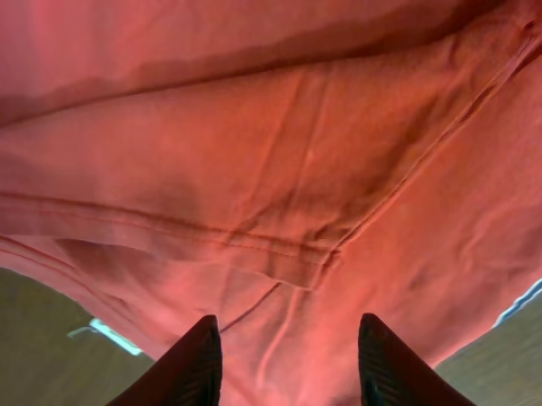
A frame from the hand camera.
Along the viewing direction, how far away is the surface at x=117, y=140, in centimetres?
approx. 16.7 centimeters
distance camera the surface at x=71, y=130
(in centimetres)
approx. 16.9 centimeters
distance from the surface at x=182, y=377 to the surface at x=117, y=140, in centimetres?
approx. 12.9 centimeters
From where this photo was taken, how far away is the surface at x=311, y=226, in centimetres?
approx. 16.1 centimeters
The surface at x=396, y=124 and the surface at x=182, y=377: which is further from the camera?
the surface at x=396, y=124
